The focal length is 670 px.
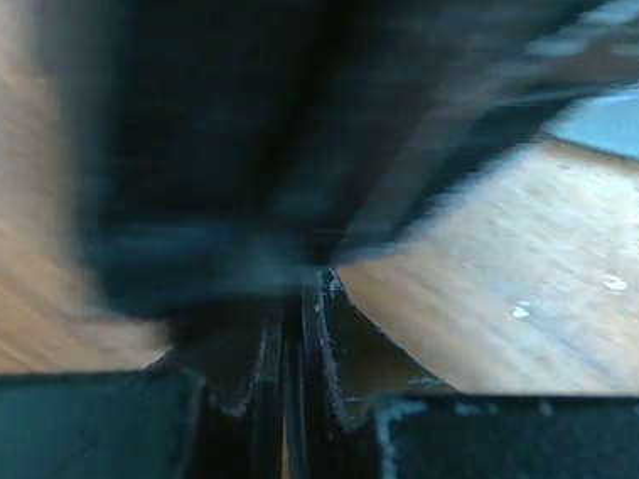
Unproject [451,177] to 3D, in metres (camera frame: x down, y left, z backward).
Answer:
(-0.007, -0.015, -0.078)

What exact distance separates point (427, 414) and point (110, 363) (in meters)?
0.143

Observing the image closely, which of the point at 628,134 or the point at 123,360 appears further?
the point at 123,360

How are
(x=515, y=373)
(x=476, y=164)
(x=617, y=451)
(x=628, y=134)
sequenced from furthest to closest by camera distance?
(x=515, y=373)
(x=628, y=134)
(x=476, y=164)
(x=617, y=451)

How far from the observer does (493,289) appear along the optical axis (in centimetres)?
15.6

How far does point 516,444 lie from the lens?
0.033 m

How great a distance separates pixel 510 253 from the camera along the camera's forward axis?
15.4 cm

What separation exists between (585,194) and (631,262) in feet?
0.061

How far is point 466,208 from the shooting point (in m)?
0.154

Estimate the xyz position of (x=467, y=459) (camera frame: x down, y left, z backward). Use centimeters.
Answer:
(1.0, -0.7, -3.3)

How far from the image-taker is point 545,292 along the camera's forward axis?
6.12 inches

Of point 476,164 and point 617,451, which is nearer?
point 617,451

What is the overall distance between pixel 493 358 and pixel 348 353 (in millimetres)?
79

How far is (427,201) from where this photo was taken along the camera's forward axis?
7.7 centimetres

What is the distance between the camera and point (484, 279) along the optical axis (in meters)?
0.156

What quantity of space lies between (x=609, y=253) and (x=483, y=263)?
0.029 m

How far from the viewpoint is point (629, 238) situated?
152 mm

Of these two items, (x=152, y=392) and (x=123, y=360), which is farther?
(x=123, y=360)

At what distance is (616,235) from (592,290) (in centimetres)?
1.4

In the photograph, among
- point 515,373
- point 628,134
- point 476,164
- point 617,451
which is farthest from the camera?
point 515,373

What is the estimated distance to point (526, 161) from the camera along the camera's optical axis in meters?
0.151

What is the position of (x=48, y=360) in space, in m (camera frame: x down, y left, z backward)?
(0.030, 0.067, -0.165)

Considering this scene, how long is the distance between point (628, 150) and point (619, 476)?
0.125 m
